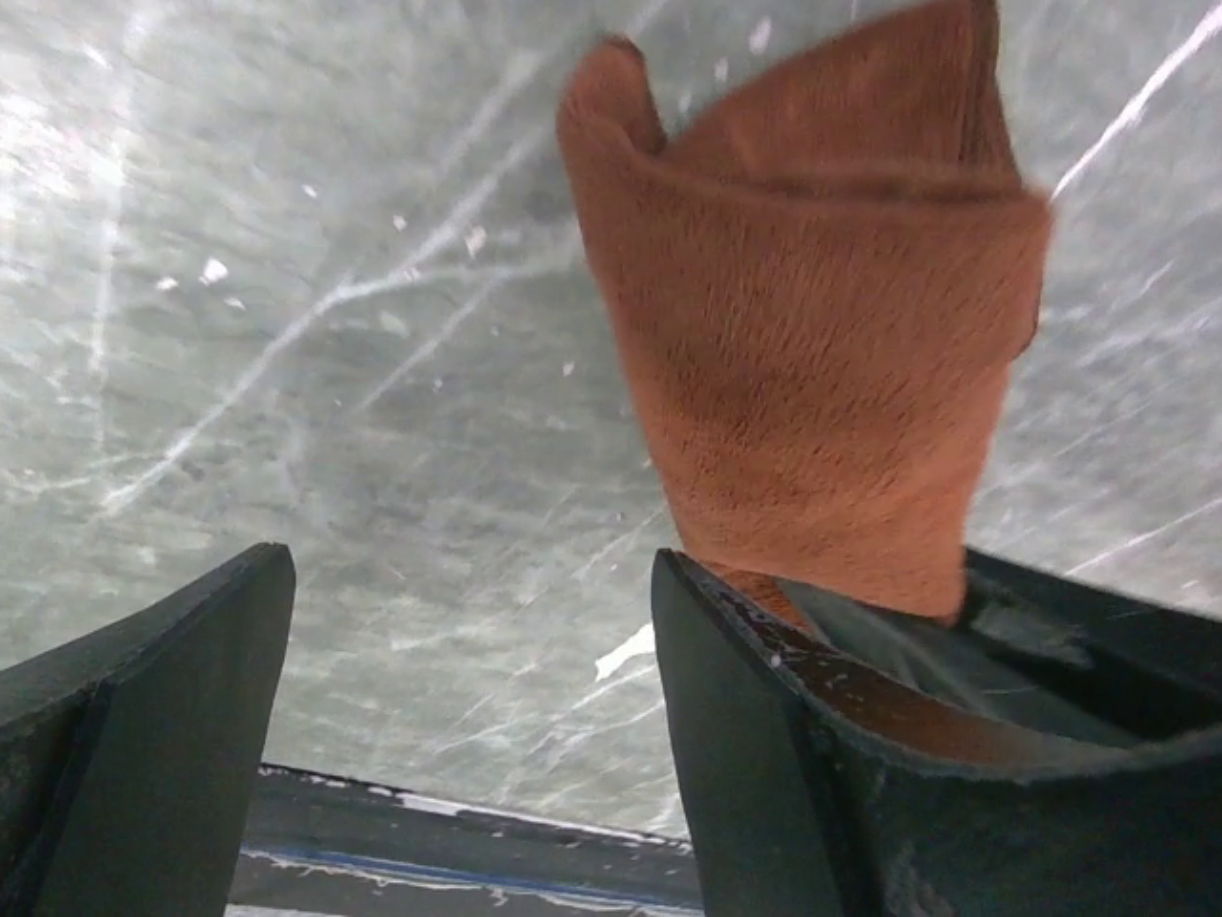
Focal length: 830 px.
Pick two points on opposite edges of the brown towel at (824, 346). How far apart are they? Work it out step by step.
True size ≈ 12.6 cm
Edge pixels: (791, 60), (853, 596)
Apparent size = √((853 - 791)² + (596 - 60)²) = 540 px
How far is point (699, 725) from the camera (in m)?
0.112
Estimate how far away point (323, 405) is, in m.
0.241
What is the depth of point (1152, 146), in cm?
21.9
